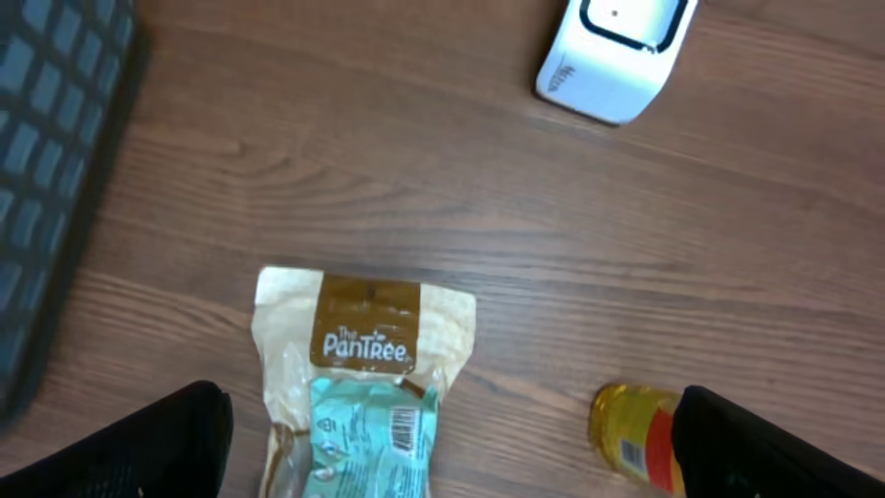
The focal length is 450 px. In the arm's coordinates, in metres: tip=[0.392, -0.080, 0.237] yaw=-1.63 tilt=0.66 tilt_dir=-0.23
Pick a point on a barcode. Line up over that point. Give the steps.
Barcode: at (404, 414)
Spot straight below the gripper: (401, 359)
Offset right in the picture ≈ 0.002 m
Offset up in the picture ≈ -0.031 m
Picture right, in the arm's axes = (cos(yaw), sin(yaw)) = (cos(-1.63), sin(-1.63)) = (-0.059, -0.998)
Picture up, in the arm's axes = (-sin(yaw), cos(yaw)) = (0.998, -0.059)
Move = offset right × picture right + offset up × picture up = 0.002 × (-0.059, -0.998) + (-0.031) × (0.998, -0.059) = (-0.031, 0.000) m
New position = tip + move = (0.392, -0.080) + (-0.031, 0.000) = (0.361, -0.080) m
Distance to move = √((-0.031)² + 0.000²) = 0.031 m
Already lined up (within 0.02 m)? 0.031 ≥ 0.02, so no
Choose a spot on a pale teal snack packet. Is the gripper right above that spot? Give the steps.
Pale teal snack packet: at (374, 426)
Spot straight below the gripper: (401, 359)
Offset right in the picture ≈ -0.016 m
Offset up in the picture ≈ -0.039 m
Picture right, in the arm's axes = (cos(yaw), sin(yaw)) = (cos(-1.63), sin(-1.63)) = (-0.059, -0.998)
Picture up, in the arm's axes = (-sin(yaw), cos(yaw)) = (0.998, -0.059)
Move = offset right × picture right + offset up × picture up = -0.016 × (-0.059, -0.998) + (-0.039) × (0.998, -0.059) = (-0.038, 0.018) m
New position = tip + move = (0.392, -0.080) + (-0.038, 0.018) = (0.354, -0.062) m
Distance to move = √((-0.038)² + 0.018²) = 0.042 m
Lined up (within 0.02 m)? 0.042 ≥ 0.02, so no
